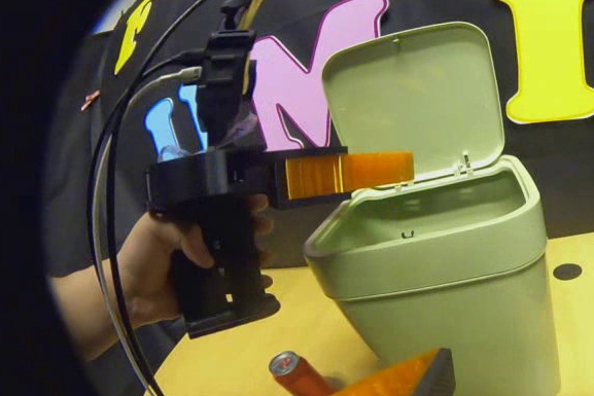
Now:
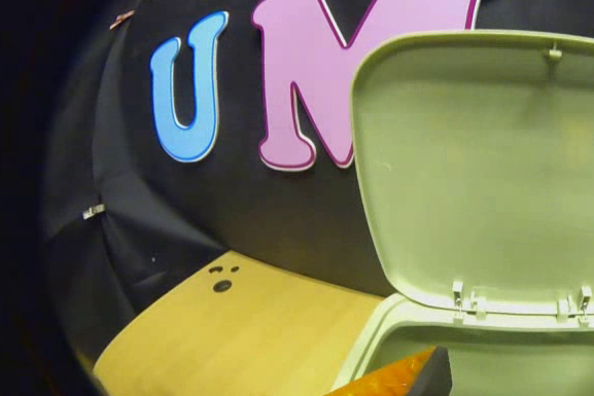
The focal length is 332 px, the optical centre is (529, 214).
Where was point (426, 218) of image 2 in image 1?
[369, 128]
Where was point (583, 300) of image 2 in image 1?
[465, 159]
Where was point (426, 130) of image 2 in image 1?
[359, 86]
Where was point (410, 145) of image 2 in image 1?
[354, 95]
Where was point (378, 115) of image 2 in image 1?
[338, 86]
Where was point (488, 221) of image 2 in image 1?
[397, 121]
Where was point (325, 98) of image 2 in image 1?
[303, 108]
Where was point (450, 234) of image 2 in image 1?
[382, 133]
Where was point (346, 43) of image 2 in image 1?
[307, 70]
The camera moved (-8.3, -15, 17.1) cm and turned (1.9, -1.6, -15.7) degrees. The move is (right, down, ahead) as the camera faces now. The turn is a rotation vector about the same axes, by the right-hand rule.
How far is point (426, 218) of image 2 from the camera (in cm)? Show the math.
Same point in image 1: (369, 128)
Lens distortion: too large to triangulate
Depth by eye ≈ 18.1 cm
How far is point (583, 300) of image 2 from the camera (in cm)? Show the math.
Same point in image 1: (465, 159)
Lens distortion: too large to triangulate
Depth by eye ≈ 22.8 cm
